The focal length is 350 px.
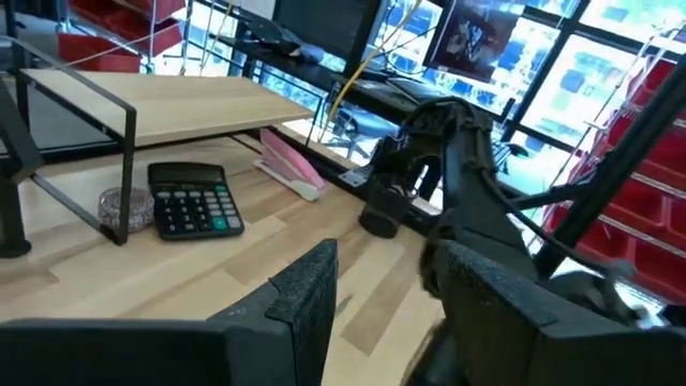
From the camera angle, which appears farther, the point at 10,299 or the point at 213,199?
the point at 213,199

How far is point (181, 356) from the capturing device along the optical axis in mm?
36

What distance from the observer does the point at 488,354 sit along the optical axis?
2.79 inches

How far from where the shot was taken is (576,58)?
2.89 metres

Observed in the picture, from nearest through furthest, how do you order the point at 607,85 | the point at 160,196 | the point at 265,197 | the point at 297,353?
the point at 297,353
the point at 160,196
the point at 265,197
the point at 607,85

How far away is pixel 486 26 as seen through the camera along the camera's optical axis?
1.24 metres

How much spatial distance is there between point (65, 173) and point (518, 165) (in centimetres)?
132.6

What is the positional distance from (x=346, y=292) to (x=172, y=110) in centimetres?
36.2

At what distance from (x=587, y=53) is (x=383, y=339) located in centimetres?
336.5

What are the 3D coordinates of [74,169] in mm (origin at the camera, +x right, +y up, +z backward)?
(-431, 42, -544)

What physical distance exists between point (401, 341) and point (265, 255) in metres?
0.23

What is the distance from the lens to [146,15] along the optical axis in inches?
126.38

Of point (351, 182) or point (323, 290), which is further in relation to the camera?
point (351, 182)

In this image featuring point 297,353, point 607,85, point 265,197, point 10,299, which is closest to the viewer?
point 297,353

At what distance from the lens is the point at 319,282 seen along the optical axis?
76 millimetres

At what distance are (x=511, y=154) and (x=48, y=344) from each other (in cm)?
155.1

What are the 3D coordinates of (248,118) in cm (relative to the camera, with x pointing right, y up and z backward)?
(-16.0, 12.7, -56.6)

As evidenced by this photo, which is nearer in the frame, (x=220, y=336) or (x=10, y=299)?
(x=220, y=336)

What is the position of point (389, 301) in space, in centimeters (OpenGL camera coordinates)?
(6.6, -16.2, -53.2)

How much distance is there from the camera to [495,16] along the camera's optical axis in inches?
49.64

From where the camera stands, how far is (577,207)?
60.9 cm

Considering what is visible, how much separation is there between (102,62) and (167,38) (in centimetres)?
63.6

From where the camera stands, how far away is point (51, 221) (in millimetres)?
439
